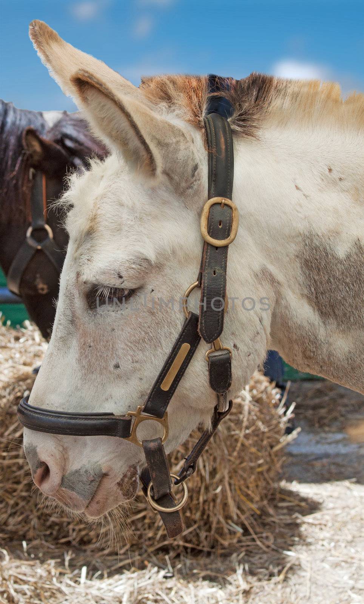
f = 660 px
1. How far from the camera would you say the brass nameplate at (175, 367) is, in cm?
It's about 72.7 cm away.
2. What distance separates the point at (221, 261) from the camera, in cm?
The depth is 71.9 cm.
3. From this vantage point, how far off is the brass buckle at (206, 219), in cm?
Its depth is about 72.0 cm.
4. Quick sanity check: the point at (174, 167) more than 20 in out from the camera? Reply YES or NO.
YES
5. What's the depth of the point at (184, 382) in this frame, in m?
Somewhere near 0.739 m.
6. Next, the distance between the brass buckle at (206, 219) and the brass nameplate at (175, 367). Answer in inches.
The distance is about 6.5 in.
